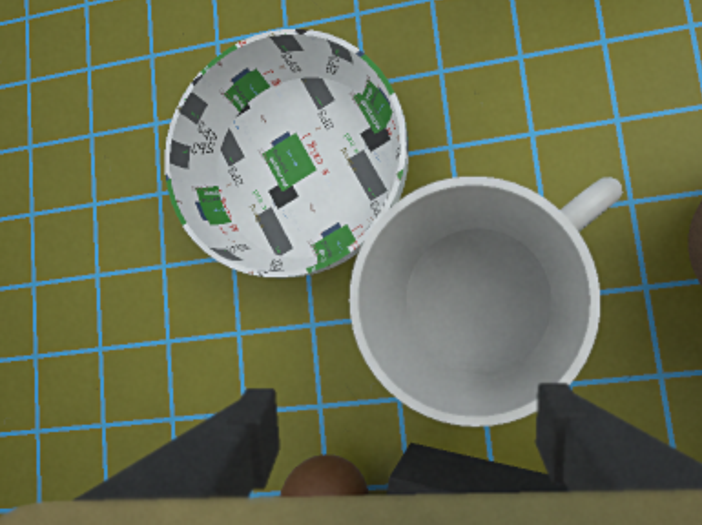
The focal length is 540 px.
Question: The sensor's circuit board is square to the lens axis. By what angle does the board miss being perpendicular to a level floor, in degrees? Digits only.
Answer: 74

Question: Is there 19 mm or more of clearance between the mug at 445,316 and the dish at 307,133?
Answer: no

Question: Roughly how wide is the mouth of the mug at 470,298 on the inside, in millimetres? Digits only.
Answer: 76

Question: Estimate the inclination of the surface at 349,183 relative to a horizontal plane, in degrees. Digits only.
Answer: 0

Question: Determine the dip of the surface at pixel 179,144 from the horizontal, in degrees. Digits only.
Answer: 84

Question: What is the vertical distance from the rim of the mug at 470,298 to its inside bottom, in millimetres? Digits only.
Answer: 76

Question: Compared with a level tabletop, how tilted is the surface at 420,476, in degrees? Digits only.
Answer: 89

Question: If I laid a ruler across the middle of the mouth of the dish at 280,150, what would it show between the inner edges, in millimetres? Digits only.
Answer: 110

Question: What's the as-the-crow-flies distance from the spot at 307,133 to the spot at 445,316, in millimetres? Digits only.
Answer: 115

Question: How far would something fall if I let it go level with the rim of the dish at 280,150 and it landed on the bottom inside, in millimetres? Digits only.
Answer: 29

